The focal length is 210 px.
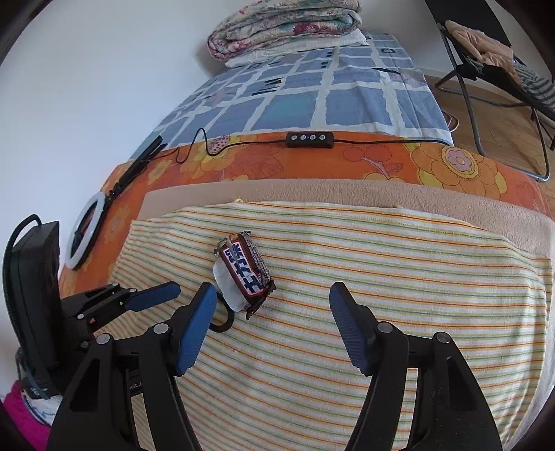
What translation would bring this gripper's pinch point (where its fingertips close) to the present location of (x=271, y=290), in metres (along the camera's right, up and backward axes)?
(-0.003, -0.009, -0.028)

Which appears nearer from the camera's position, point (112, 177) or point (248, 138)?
point (248, 138)

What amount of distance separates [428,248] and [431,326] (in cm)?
6.2

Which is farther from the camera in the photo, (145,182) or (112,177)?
(112,177)

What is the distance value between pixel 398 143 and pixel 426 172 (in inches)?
2.36

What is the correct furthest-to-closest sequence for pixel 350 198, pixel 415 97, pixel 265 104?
pixel 265 104 > pixel 415 97 > pixel 350 198

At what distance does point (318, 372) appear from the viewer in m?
0.128

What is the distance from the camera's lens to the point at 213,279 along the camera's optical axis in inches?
7.76

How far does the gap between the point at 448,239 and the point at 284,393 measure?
18.0 cm

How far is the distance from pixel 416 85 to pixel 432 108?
113 mm

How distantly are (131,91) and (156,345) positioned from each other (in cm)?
96.1

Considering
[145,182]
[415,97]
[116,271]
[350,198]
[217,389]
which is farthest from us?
[145,182]

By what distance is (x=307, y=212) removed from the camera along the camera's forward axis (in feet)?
0.627

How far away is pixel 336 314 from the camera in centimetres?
10.3

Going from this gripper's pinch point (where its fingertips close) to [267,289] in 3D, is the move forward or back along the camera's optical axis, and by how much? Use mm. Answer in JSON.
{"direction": "forward", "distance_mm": 30}

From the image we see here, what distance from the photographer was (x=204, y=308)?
0.096 metres

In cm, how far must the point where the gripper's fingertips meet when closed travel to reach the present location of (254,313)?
5.2

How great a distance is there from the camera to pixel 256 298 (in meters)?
0.163

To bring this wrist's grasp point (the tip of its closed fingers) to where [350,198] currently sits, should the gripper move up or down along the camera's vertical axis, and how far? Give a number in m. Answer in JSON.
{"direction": "up", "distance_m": 0.066}

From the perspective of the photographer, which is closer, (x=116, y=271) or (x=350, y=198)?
(x=350, y=198)

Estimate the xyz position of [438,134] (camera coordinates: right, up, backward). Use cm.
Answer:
(25.5, 14.7, -22.9)

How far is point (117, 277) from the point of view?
0.868 ft

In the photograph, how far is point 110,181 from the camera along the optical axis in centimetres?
56.5

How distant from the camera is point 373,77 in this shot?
37.1cm

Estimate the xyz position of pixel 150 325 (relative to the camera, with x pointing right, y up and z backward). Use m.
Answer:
(-0.138, -0.107, -0.194)

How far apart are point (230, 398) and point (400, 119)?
43.4cm

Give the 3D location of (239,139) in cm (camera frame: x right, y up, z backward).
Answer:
(-5.9, 15.6, -34.4)
